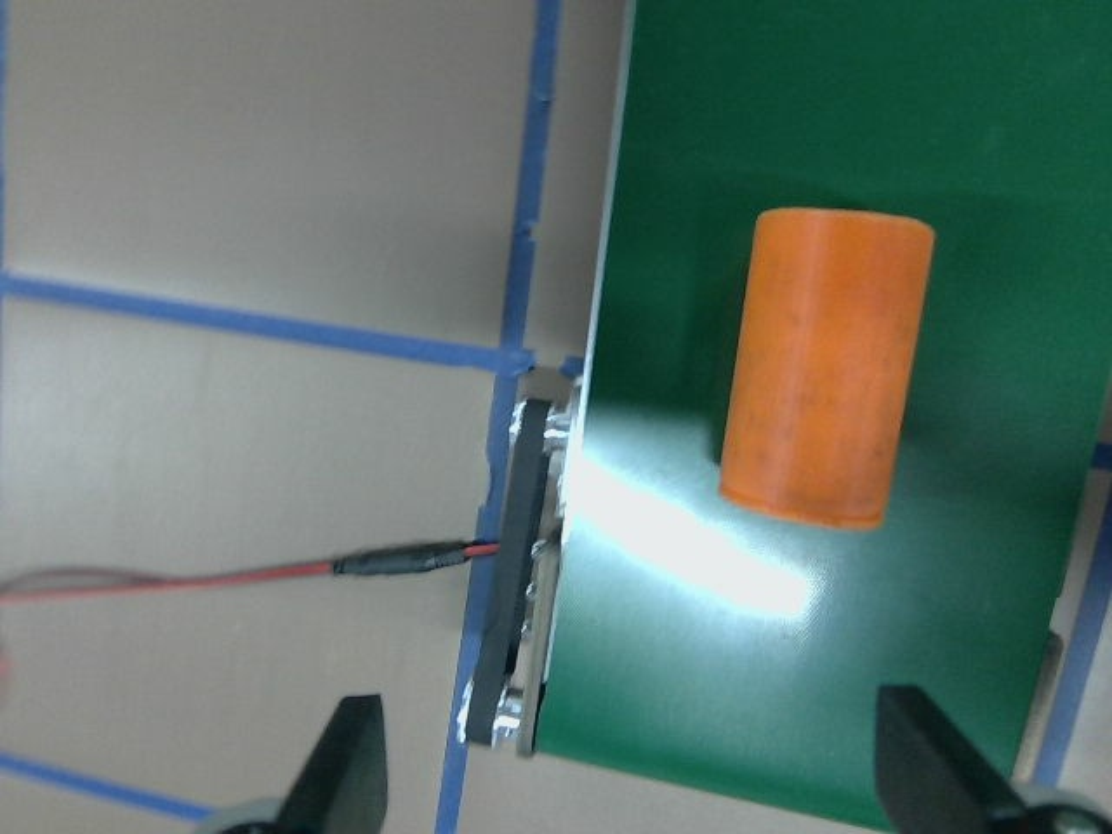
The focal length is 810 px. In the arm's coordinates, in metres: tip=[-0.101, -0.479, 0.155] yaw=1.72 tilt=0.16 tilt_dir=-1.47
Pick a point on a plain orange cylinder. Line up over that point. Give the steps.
Plain orange cylinder: pixel (826, 365)
Spot straight below the gripper: (652, 565)
Error right in the image ≈ 0.049 m
Error up in the image ≈ 0.064 m
Image right, in the arm's axes = (cos(yaw), sin(yaw)) = (cos(1.72), sin(1.72)) = (-0.149, 0.989)
Image up, in the arm's axes = (-sin(yaw), cos(yaw)) = (-0.989, -0.149)
Move = error right × image right + error up × image up = 0.049 × (-0.149, 0.989) + 0.064 × (-0.989, -0.149) = (-0.071, 0.039) m
Target = tip + move = (-0.101, -0.479) + (-0.071, 0.039) = (-0.172, -0.440) m
Distance to move = √((-0.071)² + 0.039²) = 0.081 m
Lined up already (within 0.02 m)? 0.081 ≥ 0.02, so no
